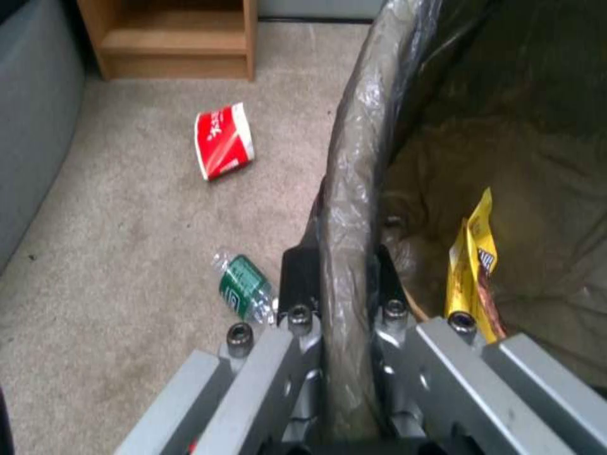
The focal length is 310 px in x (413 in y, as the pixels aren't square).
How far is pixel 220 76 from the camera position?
0.845 metres

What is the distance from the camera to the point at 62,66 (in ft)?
2.055

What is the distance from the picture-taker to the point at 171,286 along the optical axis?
1.667 feet

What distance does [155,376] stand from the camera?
0.433 m

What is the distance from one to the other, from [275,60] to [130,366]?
27.92 inches

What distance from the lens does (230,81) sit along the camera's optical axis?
2.741 feet

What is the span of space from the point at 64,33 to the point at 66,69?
0.066 metres

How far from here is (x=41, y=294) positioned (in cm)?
47.7

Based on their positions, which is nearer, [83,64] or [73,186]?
[73,186]

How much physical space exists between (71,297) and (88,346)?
7.6 centimetres

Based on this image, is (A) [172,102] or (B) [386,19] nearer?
(B) [386,19]

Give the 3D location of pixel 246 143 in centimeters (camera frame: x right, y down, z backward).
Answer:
(-11.5, -13.0, -61.9)

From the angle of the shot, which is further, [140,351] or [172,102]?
[172,102]

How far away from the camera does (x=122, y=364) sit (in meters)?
0.441

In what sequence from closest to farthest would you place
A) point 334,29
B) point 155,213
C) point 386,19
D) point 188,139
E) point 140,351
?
1. point 386,19
2. point 140,351
3. point 155,213
4. point 188,139
5. point 334,29

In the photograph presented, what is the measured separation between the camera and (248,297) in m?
0.446

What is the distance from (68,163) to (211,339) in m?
0.429

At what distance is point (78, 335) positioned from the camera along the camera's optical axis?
456 mm

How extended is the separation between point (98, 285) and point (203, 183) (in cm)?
22.7

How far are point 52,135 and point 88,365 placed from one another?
357 mm

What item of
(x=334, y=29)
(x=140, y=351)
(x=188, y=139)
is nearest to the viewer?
(x=140, y=351)

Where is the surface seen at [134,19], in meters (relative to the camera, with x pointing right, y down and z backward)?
(-0.472, -0.440, -0.861)

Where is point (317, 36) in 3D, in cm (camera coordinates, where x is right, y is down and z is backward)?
(4.1, -46.3, -99.3)
